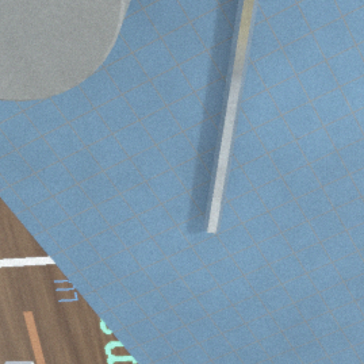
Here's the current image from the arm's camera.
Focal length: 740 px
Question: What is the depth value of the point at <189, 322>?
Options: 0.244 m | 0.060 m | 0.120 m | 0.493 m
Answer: 0.244 m

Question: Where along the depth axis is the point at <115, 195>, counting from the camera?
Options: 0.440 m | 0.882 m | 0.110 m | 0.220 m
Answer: 0.220 m

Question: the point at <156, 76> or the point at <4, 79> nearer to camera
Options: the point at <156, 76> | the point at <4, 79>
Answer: the point at <4, 79>

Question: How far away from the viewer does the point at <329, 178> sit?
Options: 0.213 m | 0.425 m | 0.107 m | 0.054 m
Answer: 0.213 m

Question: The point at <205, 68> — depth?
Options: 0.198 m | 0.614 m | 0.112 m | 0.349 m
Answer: 0.198 m

